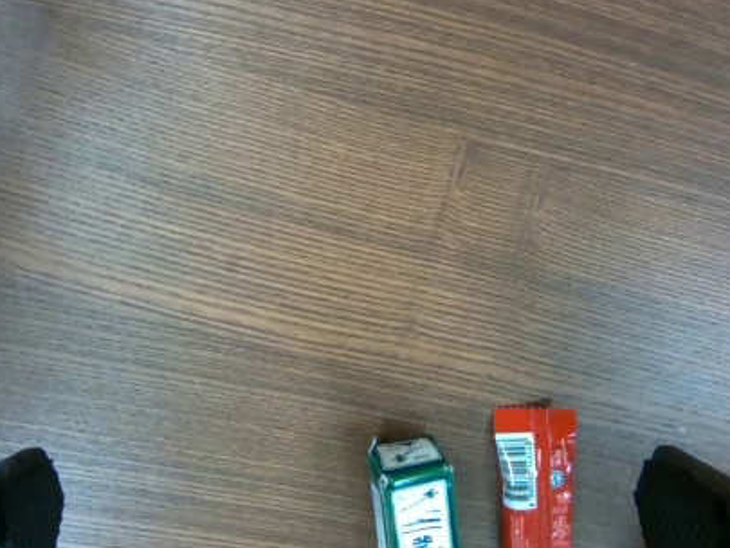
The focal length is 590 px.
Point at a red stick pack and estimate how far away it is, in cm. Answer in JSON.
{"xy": [534, 428], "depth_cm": 24.7}
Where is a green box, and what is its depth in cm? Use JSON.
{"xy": [413, 476], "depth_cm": 22.2}
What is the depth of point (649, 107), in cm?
24.4
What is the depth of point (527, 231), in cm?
24.4
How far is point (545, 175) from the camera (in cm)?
24.2
